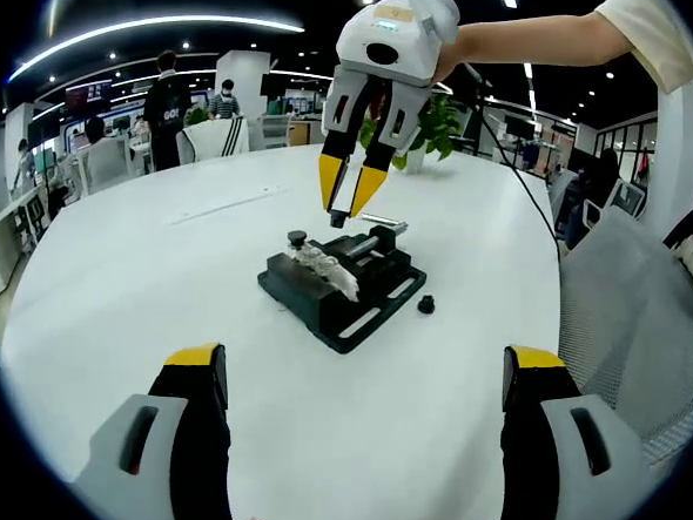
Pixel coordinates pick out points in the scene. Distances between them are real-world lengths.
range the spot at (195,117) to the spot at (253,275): 134.7 in
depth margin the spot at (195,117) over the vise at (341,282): 87.0 in
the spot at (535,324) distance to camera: 8.8 in
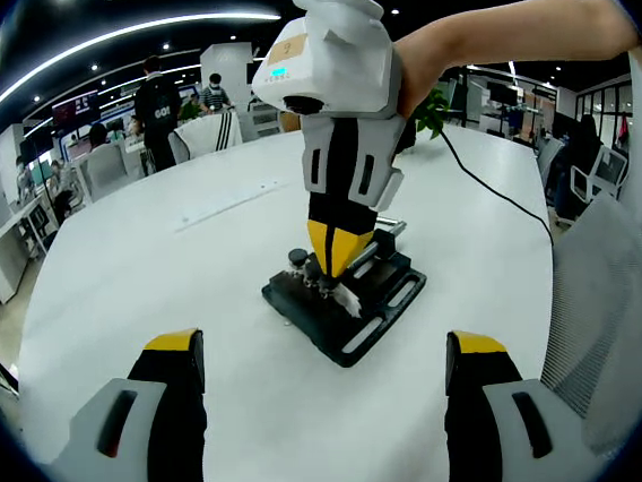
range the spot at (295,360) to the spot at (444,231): 12.1 in
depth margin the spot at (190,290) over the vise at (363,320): 2.0 in
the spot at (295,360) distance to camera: 8.0 in
